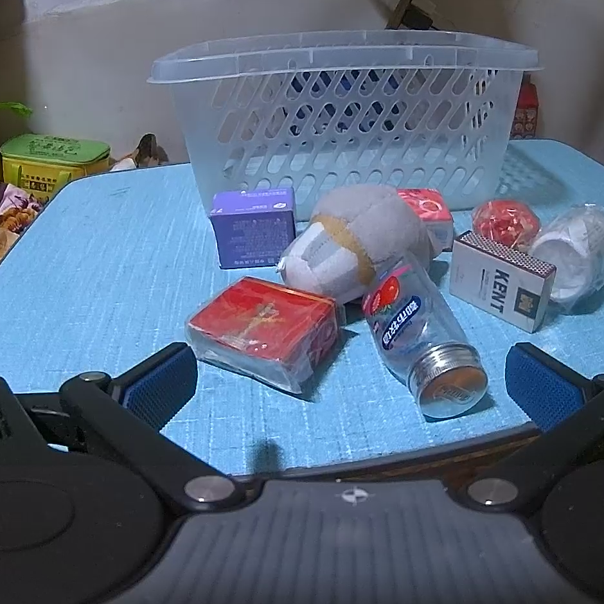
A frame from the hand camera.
**Question:** The red wrapped box @ (264, 332) narrower than 3cm?
**Answer:** no

**Question:** Where the purple box @ (254, 227) is the reference, is the red ball right or left of it in the photo?
**Answer:** right

**Question:** Depth from the camera, the green tin @ (52, 162) as reference: is the red ball closer or farther?
**Answer:** closer

